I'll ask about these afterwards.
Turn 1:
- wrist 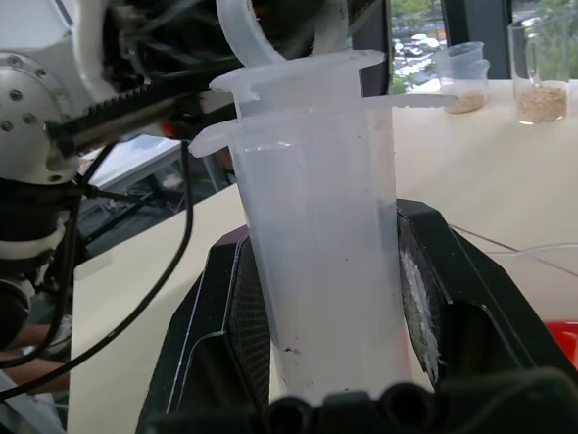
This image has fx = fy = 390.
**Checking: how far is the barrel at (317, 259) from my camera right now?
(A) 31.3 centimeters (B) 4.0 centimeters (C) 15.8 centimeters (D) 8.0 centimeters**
D

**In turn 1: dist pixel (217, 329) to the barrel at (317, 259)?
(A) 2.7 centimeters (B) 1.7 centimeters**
A

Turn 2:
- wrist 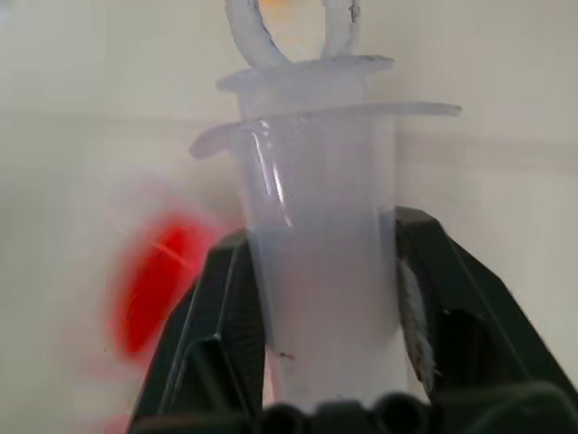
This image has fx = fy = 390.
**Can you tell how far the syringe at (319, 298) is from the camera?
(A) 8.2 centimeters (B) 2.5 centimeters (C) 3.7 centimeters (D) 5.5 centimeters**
A

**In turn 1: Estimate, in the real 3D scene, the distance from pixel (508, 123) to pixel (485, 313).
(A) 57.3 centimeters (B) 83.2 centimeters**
A

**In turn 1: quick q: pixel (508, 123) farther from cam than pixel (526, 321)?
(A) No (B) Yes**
B

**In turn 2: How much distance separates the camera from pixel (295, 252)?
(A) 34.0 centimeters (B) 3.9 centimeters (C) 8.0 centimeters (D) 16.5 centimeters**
C

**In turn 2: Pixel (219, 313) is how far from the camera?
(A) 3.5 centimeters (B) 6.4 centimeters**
B

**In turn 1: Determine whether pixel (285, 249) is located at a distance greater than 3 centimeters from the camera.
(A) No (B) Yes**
B

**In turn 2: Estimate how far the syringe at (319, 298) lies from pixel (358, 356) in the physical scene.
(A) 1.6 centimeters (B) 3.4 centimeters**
A

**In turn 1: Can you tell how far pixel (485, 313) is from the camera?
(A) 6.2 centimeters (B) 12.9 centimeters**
A

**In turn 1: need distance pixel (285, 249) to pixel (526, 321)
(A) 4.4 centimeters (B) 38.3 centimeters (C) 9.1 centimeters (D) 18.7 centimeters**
A

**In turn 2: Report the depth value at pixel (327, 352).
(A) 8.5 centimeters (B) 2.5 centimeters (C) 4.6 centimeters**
A

